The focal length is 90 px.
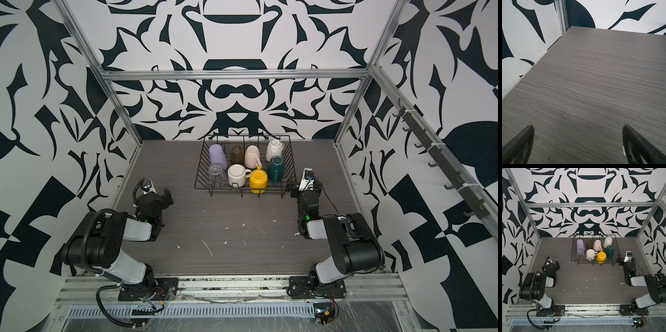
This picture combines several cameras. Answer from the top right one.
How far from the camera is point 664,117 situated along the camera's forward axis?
0.545 ft

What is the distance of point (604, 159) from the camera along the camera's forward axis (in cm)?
13.1

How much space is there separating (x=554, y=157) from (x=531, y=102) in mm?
104

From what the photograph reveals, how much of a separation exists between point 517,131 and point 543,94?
0.074 metres

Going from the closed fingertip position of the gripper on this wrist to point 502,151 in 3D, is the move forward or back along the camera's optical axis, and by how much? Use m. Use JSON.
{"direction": "back", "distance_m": 0.032}

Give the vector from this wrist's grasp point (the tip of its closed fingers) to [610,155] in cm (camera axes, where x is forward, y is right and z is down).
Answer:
(3.8, 4.5, 4.8)

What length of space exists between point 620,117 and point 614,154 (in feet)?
0.174

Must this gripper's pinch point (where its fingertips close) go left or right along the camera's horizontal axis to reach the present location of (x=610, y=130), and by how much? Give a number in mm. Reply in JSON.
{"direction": "right", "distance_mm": 50}

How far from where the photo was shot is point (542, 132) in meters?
0.150

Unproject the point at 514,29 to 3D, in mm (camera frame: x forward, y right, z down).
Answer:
(240, -199, -140)

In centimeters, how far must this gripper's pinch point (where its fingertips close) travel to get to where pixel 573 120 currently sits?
6.9

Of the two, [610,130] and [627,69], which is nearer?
[610,130]

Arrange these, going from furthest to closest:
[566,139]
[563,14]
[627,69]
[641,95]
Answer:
[563,14] > [627,69] > [641,95] > [566,139]

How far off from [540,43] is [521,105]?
259mm

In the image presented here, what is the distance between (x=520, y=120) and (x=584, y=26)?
436 millimetres

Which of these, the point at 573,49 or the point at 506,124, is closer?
the point at 506,124

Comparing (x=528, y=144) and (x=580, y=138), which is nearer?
(x=528, y=144)

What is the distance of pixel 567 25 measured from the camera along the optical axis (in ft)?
1.455

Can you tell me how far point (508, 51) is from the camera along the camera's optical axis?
238 millimetres

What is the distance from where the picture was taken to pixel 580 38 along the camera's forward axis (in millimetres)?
340

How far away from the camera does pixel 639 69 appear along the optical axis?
238 mm

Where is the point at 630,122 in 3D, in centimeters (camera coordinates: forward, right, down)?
(16.1, 7.7, 6.2)

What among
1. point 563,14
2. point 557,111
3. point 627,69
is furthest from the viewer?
point 563,14

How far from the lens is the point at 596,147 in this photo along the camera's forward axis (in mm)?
139

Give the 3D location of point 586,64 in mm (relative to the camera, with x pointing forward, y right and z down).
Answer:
(255, 6, -48)

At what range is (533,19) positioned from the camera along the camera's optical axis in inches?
11.45

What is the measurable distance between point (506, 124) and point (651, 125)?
0.811 feet
